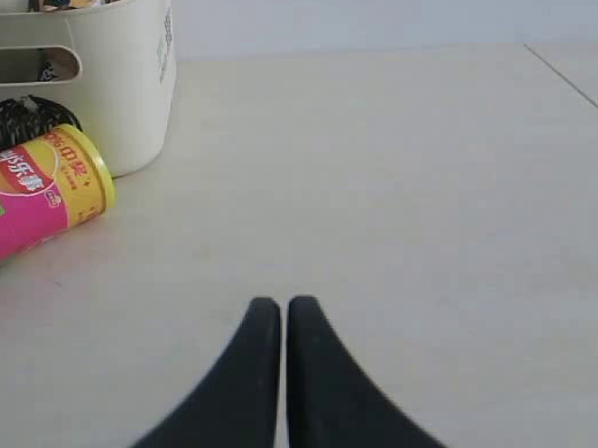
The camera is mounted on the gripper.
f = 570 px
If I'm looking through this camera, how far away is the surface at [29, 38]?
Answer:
Roughly 37.0 cm.
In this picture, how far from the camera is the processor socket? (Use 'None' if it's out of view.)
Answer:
None
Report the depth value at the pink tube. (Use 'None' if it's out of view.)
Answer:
Depth: 35.3 cm.
